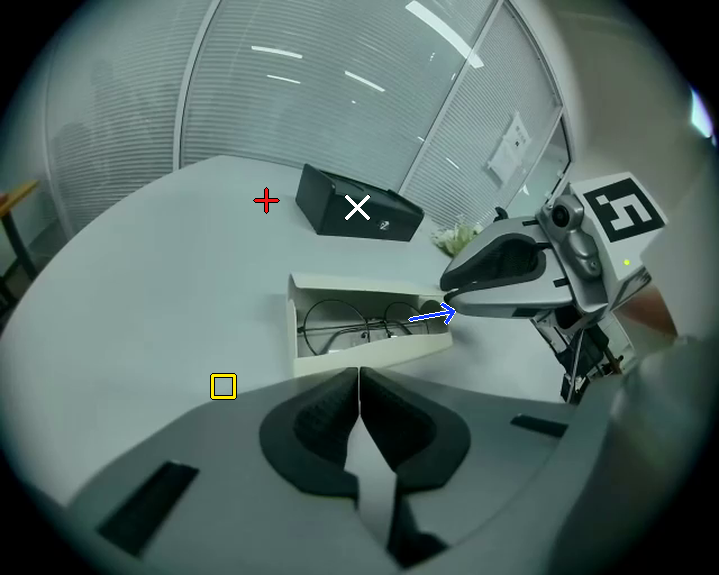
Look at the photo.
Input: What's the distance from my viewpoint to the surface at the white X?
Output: About 258 millimeters from the camera.
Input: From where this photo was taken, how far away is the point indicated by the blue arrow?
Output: It's about 254 millimeters away.
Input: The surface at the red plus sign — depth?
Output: Around 290 millimeters.
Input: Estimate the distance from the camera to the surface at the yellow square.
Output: About 84 millimeters.
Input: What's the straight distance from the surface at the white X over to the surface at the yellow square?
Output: The distance is about 274 millimeters.
